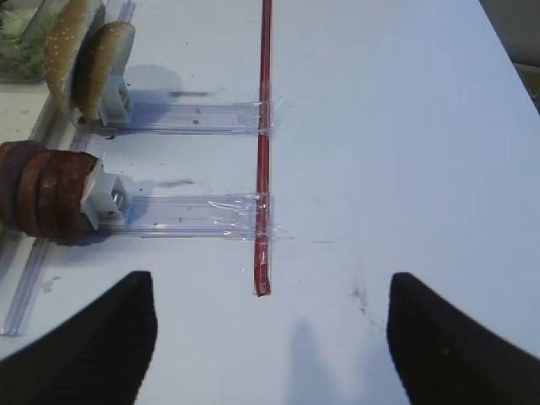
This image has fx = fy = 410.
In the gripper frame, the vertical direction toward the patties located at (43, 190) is down.
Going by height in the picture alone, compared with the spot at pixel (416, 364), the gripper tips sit higher.
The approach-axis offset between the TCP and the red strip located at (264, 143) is 268 mm.
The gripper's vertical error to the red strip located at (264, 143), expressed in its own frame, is 25 mm down.
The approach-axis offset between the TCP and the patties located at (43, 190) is 157 mm.
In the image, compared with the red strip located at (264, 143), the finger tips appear lower.
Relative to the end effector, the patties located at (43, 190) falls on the left.
